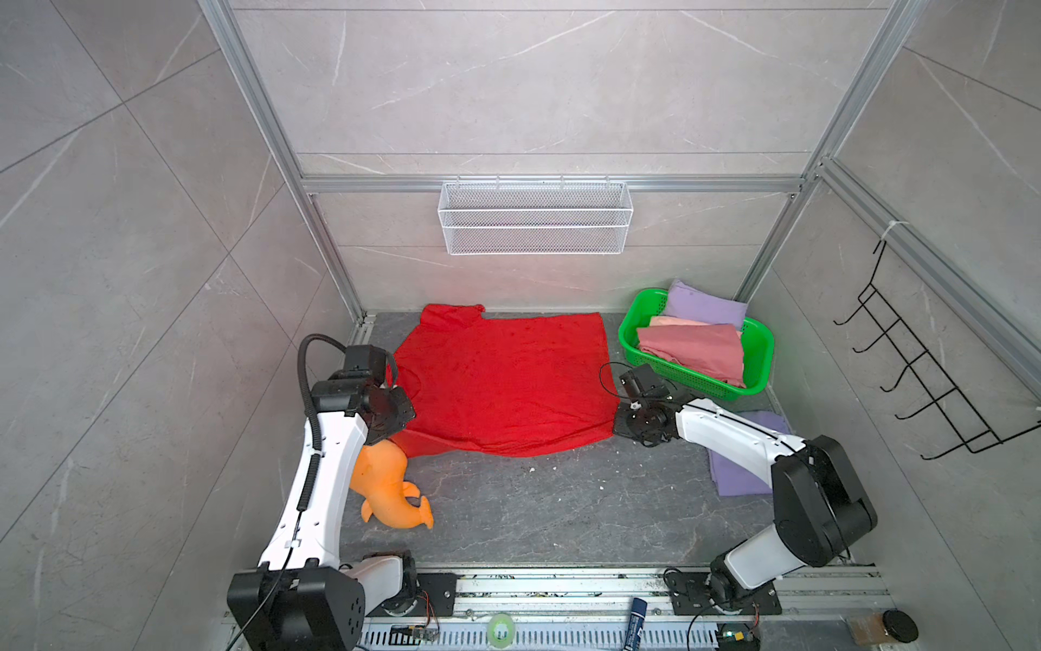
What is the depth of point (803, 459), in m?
0.490
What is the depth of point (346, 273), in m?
1.137
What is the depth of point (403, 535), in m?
0.825
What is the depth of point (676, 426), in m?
0.642
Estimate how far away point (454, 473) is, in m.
0.909
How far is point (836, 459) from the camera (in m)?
0.468
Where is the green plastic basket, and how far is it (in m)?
(757, 342), 1.050 m
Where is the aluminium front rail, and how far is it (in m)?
(516, 595), 0.764 m
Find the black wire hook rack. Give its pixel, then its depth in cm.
(892, 321), 72.8 cm
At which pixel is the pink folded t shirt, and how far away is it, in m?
(715, 352), 1.014 m
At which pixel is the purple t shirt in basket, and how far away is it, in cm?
(685, 302), 108.6 cm
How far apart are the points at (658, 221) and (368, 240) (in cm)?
77.4
